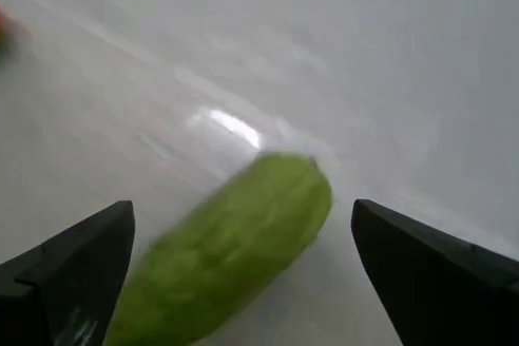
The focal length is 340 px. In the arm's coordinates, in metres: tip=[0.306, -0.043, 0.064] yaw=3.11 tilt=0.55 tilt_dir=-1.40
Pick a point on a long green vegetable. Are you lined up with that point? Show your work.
Long green vegetable: pixel (229, 242)
Spot straight below the gripper: (246, 215)
Error right in the picture ≈ -0.007 m
Error up in the picture ≈ -0.010 m
Picture right, in the arm's axes = (cos(yaw), sin(yaw)) = (cos(3.11), sin(3.11)) = (-1.000, 0.032)
Picture up, in the arm's axes = (-sin(yaw), cos(yaw)) = (-0.032, -1.000)
Move = error right · picture right + error up · picture up = -0.007 · (-1.000, 0.032) + (-0.010) · (-0.032, -1.000) = (0.007, 0.010) m
New position = tip + move = (0.306, -0.043) + (0.007, 0.010) = (0.313, -0.033) m
Length of the move = √(0.007² + 0.010²) = 0.012 m
Lined up (within 0.02 m)? 0.012 < 0.02, so yes
